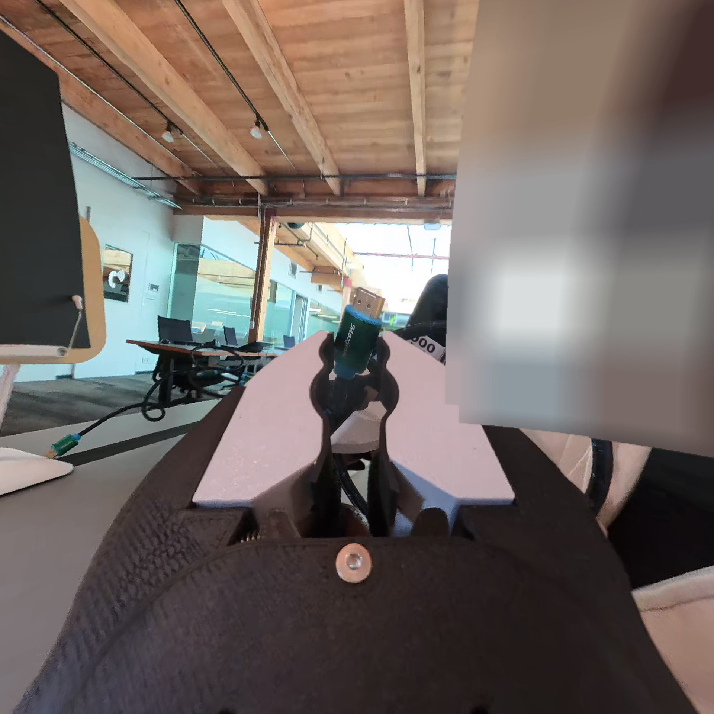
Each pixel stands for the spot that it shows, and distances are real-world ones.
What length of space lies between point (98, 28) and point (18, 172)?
11.373 ft

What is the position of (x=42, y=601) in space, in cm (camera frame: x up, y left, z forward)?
(-18.0, 23.1, 22.0)

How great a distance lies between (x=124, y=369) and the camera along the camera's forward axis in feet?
15.959

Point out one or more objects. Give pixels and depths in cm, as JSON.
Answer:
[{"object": "green HDMI plug", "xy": [358, 335], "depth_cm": 13.1}]

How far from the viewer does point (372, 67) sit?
2702mm

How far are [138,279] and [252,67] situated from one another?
11.814 feet

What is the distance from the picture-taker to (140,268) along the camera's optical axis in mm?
4903

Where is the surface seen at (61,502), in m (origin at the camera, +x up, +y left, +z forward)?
(-0.165, 0.334, 0.339)

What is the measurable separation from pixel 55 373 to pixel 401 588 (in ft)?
18.325

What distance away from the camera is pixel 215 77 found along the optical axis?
9.955ft

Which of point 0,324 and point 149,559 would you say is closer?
point 149,559

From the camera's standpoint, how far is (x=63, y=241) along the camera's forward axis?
1.437 ft

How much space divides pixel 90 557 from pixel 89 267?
0.420m

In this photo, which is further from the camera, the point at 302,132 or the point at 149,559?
the point at 302,132

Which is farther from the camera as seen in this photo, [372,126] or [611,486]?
[372,126]

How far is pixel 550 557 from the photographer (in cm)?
5.3

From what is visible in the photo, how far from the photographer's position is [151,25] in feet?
8.485

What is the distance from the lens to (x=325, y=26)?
2.407 m
